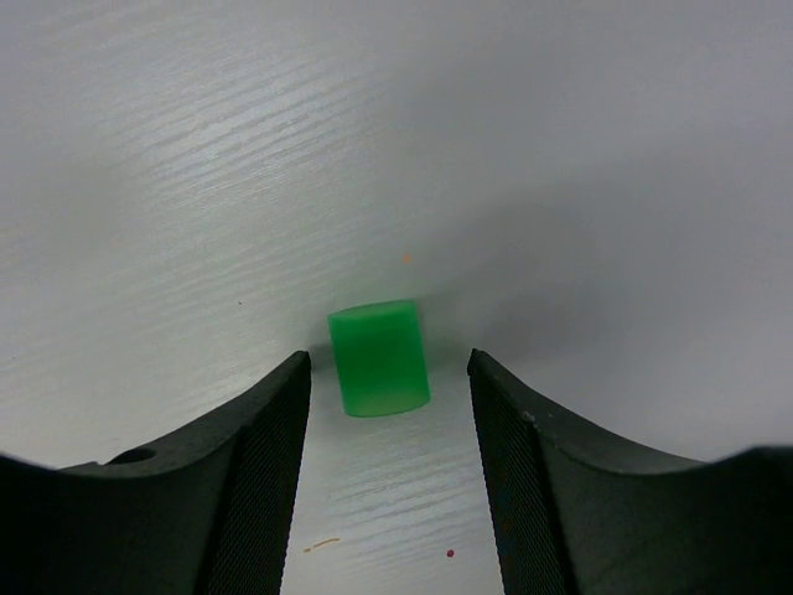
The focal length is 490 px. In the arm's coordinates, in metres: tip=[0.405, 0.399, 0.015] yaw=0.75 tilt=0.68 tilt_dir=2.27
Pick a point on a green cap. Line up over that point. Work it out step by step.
Green cap: at (378, 358)
Going straight down, the gripper lands at: (387, 366)
Error right in the picture ≈ -0.002 m
Error up in the picture ≈ 0.005 m
Picture right, in the arm's axes = (cos(yaw), sin(yaw)) = (cos(0.75), sin(0.75)) = (0.732, 0.682)
Picture up, in the arm's axes = (-sin(yaw), cos(yaw)) = (-0.682, 0.732)
Move = error right × picture right + error up × picture up = -0.002 × (0.732, 0.682) + 0.005 × (-0.682, 0.732) = (-0.005, 0.002) m
Target = tip + move = (0.405, 0.399) + (-0.005, 0.002) = (0.400, 0.401) m
Distance to move = √((-0.005)² + 0.002²) = 0.005 m
Lined up before the move (within 0.02 m)? 0.005 < 0.02, so yes
